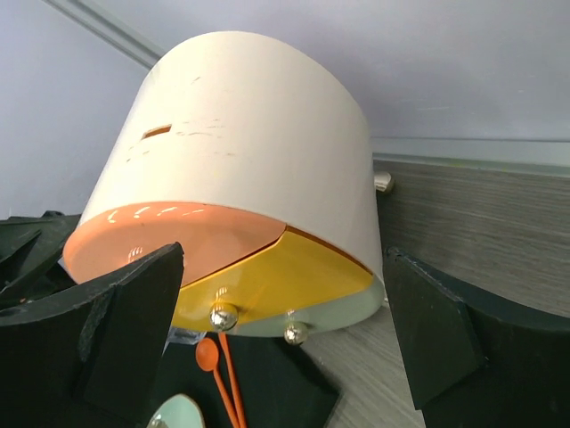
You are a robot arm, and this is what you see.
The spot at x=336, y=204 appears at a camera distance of 202 millimetres.
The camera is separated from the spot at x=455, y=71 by 263 millimetres.
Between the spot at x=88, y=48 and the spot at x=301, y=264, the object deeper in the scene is the spot at x=88, y=48.
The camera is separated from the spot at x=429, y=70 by 275 millimetres.
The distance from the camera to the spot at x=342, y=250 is 194 millimetres.
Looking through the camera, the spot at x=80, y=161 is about 505 millimetres away.
